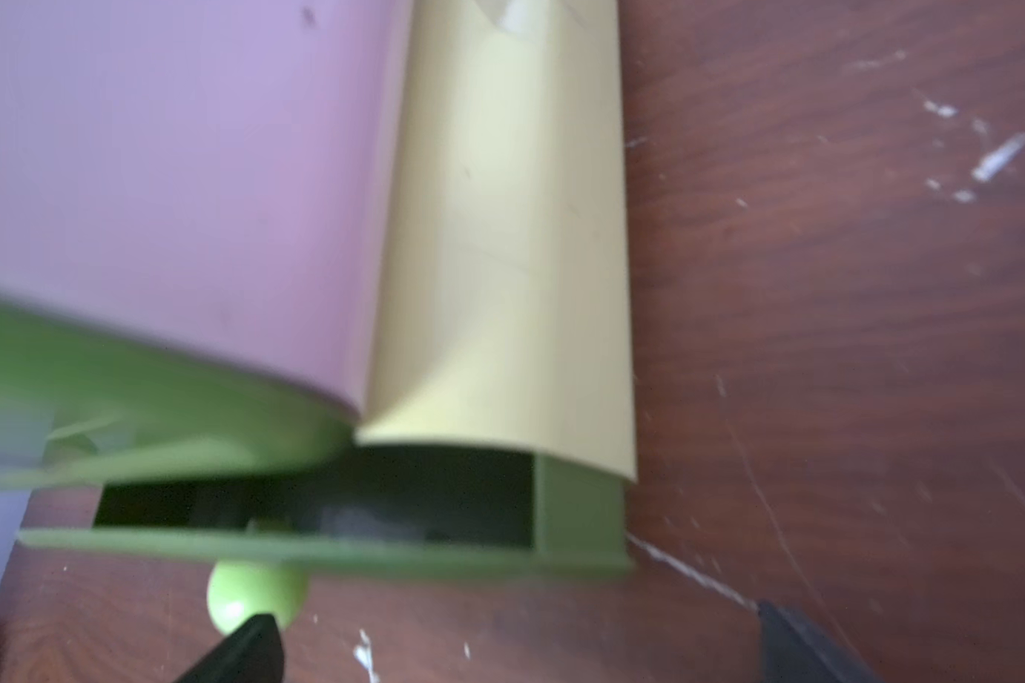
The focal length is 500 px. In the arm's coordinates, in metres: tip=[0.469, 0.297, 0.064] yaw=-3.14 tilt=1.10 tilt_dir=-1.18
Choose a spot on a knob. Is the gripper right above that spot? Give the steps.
Knob: at (254, 593)
Spot straight below the gripper: (586, 643)
Offset right in the picture ≈ -0.077 m
Offset up in the picture ≈ 0.010 m
Picture right, in the arm's axes = (cos(yaw), sin(yaw)) = (cos(-3.14), sin(-3.14)) = (-1.000, -0.002)
Picture up, in the arm's axes = (-sin(yaw), cos(yaw)) = (0.002, -1.000)
Move = offset right · picture right + offset up · picture up = -0.077 · (-1.000, -0.002) + 0.010 · (0.002, -1.000) = (0.077, -0.010) m
Goal = tip + move = (0.469, 0.297) + (0.077, -0.010) = (0.546, 0.287) m
Length of the move = √(0.077² + (-0.010)²) = 0.078 m
Lined up (within 0.02 m)? 0.078 ≥ 0.02, so no
